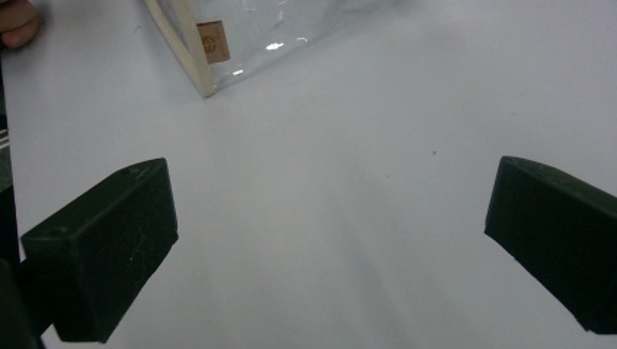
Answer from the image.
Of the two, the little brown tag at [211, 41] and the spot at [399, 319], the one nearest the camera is the spot at [399, 319].
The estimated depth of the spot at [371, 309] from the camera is 180 mm.
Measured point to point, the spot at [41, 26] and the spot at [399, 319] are 423 mm apart.
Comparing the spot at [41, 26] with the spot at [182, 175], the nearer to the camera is the spot at [182, 175].
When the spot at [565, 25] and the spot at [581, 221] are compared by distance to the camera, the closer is the spot at [581, 221].
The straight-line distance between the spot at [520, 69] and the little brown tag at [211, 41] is 232 mm.
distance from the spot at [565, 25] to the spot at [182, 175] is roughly 323 mm
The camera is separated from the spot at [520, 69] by 240 mm.
